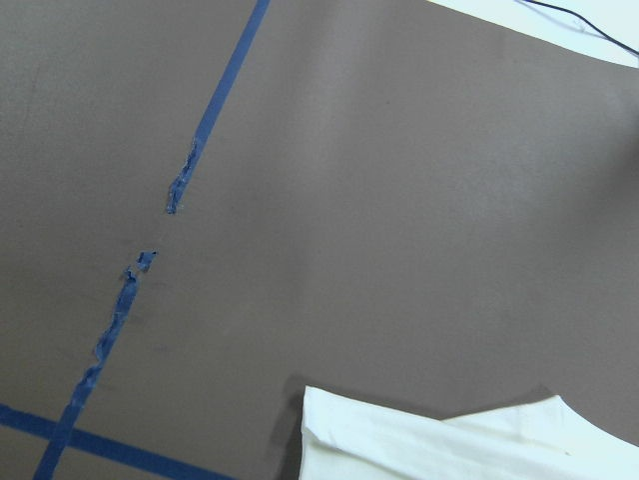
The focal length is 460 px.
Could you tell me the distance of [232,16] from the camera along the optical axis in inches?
14.51

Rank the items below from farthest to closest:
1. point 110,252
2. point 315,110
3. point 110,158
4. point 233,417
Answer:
point 315,110, point 110,158, point 110,252, point 233,417

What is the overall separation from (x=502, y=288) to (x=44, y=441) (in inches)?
11.68

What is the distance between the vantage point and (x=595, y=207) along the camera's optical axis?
1.159 ft

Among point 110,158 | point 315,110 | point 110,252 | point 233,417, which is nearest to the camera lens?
point 233,417

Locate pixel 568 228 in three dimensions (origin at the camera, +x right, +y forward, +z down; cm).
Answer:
(18.4, 34.4, -1.1)

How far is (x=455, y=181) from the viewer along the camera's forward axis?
34.5 centimetres

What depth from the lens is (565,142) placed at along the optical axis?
1.215ft

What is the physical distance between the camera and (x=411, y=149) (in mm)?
350

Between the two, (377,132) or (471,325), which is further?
(377,132)

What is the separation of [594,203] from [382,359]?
208 mm

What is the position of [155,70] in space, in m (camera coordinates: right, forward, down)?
(-0.122, 0.343, -0.127)

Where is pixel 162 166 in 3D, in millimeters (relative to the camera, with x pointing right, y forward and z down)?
(-108, 319, -52)

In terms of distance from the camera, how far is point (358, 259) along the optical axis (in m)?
0.315

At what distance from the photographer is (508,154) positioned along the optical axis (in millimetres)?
359

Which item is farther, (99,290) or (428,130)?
(428,130)

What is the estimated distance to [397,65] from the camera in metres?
0.374

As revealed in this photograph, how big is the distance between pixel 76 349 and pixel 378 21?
333 millimetres

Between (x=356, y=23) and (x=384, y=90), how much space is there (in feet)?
0.220

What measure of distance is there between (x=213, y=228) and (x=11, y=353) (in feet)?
0.448

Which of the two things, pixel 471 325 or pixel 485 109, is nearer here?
pixel 471 325

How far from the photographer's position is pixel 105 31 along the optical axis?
348mm

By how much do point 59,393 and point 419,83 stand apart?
330mm
